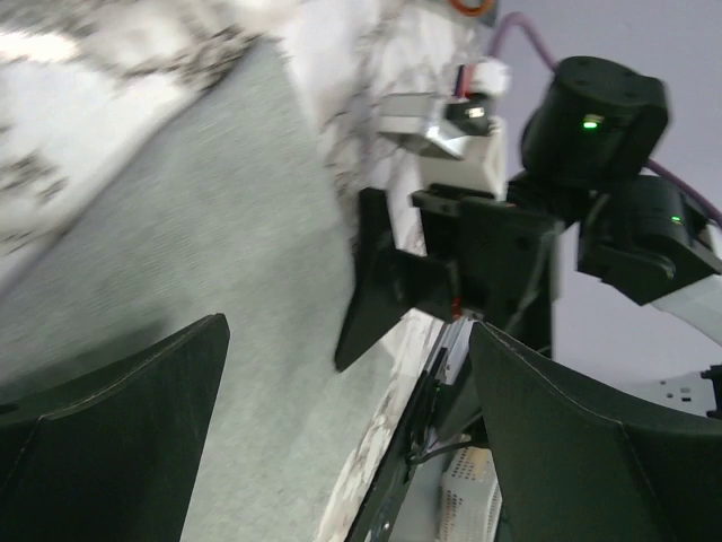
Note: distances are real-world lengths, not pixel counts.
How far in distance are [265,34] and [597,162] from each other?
0.20 meters

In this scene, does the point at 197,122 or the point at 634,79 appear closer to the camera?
the point at 197,122

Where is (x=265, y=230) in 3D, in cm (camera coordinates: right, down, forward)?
(-4.5, -2.1, 20.5)

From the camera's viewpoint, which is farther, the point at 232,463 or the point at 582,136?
the point at 582,136

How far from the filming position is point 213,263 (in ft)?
0.57

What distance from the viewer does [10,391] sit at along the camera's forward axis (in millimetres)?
111

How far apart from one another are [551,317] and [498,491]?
0.76 metres

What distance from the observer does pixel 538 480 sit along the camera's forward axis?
8.9 cm

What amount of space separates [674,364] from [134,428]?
2.833 feet

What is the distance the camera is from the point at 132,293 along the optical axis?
0.14m

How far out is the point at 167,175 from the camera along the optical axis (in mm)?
147

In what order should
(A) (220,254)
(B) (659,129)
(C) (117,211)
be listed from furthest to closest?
(B) (659,129), (A) (220,254), (C) (117,211)

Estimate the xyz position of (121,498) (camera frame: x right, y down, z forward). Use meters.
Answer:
(-0.048, 0.044, 0.086)

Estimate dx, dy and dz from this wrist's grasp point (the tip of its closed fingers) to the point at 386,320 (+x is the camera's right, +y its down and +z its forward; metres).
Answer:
(0.023, 0.013, 0.171)

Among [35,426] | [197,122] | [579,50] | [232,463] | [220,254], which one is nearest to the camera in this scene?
[35,426]

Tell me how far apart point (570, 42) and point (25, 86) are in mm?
709

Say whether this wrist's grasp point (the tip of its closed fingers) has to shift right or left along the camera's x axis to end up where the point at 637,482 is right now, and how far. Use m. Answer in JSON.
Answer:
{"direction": "right", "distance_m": 0.042}

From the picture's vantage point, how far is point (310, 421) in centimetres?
27.7

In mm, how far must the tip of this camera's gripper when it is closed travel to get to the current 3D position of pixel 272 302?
80

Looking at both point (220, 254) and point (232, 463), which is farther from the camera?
point (232, 463)

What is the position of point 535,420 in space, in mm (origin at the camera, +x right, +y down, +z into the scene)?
(36, 30, 91)

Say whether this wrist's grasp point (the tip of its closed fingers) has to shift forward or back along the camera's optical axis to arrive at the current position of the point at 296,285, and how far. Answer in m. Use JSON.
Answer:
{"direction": "forward", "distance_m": 0.088}

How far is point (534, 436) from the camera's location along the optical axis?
0.301ft

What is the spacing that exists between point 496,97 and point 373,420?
29.8 centimetres

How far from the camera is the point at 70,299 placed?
12.2 centimetres

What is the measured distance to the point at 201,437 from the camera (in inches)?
4.99

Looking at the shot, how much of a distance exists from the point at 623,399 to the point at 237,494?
18.9 cm
